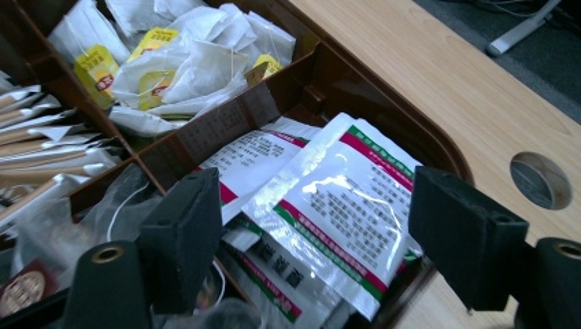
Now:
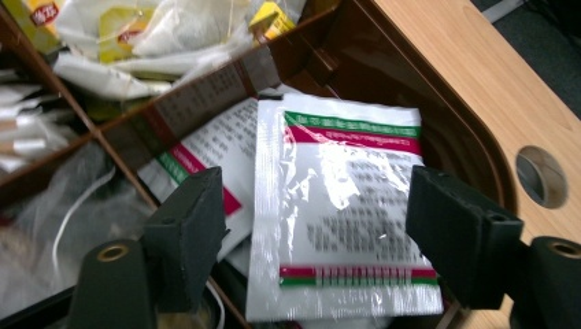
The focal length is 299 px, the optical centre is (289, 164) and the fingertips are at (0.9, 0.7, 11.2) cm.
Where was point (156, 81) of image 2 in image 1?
[178, 120]
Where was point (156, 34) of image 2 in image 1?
[178, 87]
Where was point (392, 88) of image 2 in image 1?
[374, 111]
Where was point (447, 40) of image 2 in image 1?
[432, 66]
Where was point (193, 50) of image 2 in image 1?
[205, 95]
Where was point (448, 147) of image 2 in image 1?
[425, 154]
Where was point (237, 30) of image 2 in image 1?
[235, 77]
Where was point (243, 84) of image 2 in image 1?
[247, 120]
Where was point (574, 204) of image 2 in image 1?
[579, 205]
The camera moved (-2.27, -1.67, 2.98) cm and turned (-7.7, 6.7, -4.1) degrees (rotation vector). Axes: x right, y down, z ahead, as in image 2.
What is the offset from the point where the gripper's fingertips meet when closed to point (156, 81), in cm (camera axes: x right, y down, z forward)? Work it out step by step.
In image 1: (178, 120)
Lens distortion: small
With the camera's turn undone = (178, 120) rotated by (7.7, -6.7, 4.1) degrees = (137, 64)
Disparity in x = 137 − 156 = -19 px
Pixels from centre = 137 − 289 = -152 px
Depth = (focal length × move right − pixels from centre × move ahead) ÷ disparity = (299 × (-2.27) − (-152) × 2.98) ÷ (-19) = (-678.73 − (-452.96)) ÷ (-19) = -225.77 ÷ (-19) = 11.9 cm
Right of the camera = (x − centre x) × depth ÷ focal length = (156 − 289) × 11.9 ÷ 299 = -5.3 cm
Down from the camera = (y − centre y) × depth ÷ focal length = (81 − 164) × 11.9 ÷ 299 = -3.3 cm
Offset = (right, down, depth) − fingertips = (-5.3, -3.3, 11.9) − (0.9, 0.7, 11.2) = (-6.2, -4.0, 0.7) cm
Between the fingers? no
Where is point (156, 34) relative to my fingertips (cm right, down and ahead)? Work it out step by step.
In image 1: (178, 87)
Lens distortion: small
With the camera's turn undone = (178, 87) rotated by (7.7, -6.7, 4.1) degrees = (138, 27)
Disparity in x = 138 − 156 = -18 px
Pixels from centre = 138 − 289 = -151 px
Depth = (focal length × move right − pixels from centre × move ahead) ÷ disparity = (299 × (-2.27) − (-151) × 2.98) ÷ (-18) = (-678.73 − (-449.98)) ÷ (-18) = -228.75 ÷ (-18) = 12.7 cm
Right of the camera = (x − centre x) × depth ÷ focal length = (156 − 289) × 12.7 ÷ 299 = -5.6 cm
Down from the camera = (y − centre y) × depth ÷ focal length = (34 − 164) × 12.7 ÷ 299 = -5.5 cm
Offset = (right, down, depth) − fingertips = (-5.6, -5.5, 12.7) − (0.9, 0.7, 11.2) = (-6.5, -6.2, 1.5) cm
Between the fingers? no
